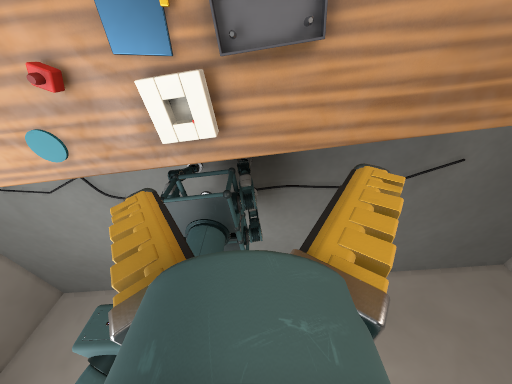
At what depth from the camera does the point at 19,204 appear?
1399 mm

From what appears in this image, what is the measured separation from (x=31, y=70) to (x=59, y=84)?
0.087ft

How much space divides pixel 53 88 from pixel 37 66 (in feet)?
0.085

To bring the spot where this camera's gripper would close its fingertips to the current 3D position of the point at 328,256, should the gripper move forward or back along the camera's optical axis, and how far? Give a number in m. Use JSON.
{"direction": "back", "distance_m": 0.058}

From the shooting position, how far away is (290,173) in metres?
1.228

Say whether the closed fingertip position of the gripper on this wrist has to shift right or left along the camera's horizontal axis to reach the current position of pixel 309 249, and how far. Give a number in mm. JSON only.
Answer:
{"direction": "right", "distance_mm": 21}

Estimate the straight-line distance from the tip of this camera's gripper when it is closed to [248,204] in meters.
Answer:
0.702

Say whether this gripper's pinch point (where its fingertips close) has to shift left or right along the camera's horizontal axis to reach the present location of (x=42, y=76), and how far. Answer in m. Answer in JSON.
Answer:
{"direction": "left", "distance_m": 0.282}

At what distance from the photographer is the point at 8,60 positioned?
25.6 cm

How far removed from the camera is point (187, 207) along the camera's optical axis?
0.744m

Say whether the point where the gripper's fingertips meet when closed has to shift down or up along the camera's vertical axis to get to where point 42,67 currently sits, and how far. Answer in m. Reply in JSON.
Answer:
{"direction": "up", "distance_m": 0.167}

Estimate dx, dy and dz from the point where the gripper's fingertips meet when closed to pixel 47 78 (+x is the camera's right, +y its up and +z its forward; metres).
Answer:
(-0.278, 0.155, 0.133)

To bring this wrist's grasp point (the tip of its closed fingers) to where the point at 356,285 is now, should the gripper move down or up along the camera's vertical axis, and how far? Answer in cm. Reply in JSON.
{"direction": "down", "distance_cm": 2.2}

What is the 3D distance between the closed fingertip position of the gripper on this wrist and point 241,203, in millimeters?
700

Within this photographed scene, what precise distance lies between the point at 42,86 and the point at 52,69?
2.8 cm

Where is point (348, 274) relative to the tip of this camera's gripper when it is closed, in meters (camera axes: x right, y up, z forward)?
(0.028, -0.021, -0.065)

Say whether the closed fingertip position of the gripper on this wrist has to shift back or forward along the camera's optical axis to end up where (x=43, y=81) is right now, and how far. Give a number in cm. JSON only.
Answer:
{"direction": "forward", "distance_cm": 13.2}

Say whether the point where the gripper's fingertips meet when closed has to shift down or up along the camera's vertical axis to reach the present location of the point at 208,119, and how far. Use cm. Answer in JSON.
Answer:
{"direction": "up", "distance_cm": 11.1}

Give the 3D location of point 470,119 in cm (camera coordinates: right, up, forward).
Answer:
(34.5, 11.7, 30.2)

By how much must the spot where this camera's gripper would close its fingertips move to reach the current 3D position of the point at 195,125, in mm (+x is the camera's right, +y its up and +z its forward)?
(-90, 104, 167)
